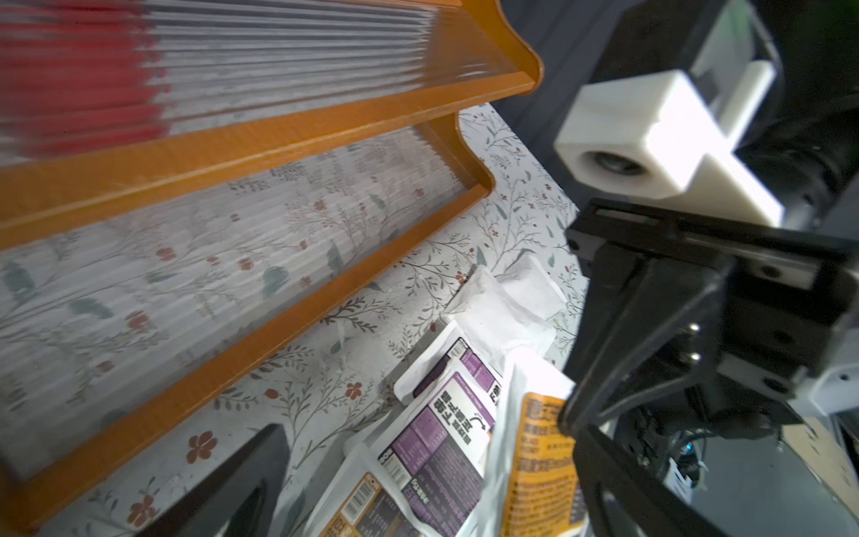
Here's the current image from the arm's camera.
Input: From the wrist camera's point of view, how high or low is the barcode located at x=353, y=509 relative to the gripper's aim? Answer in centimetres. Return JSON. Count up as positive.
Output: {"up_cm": -13.9}
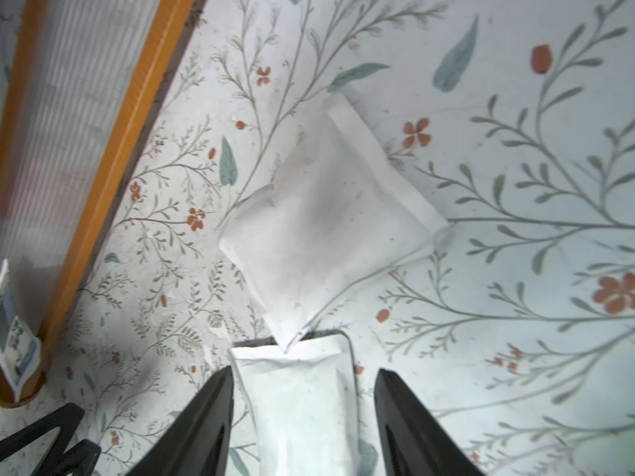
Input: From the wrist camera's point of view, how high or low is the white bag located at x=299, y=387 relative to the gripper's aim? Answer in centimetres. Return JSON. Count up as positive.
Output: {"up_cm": -7.8}
